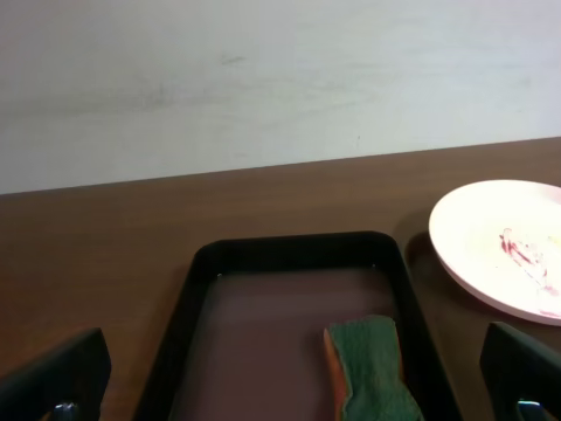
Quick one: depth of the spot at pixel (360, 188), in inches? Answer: 20.9in
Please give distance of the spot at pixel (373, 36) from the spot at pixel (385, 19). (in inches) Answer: 1.1in
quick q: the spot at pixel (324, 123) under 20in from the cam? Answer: No
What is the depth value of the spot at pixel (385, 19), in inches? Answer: 20.9in
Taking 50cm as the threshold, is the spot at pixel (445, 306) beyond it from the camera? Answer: No
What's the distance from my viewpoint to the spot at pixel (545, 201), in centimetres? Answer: 38.7cm
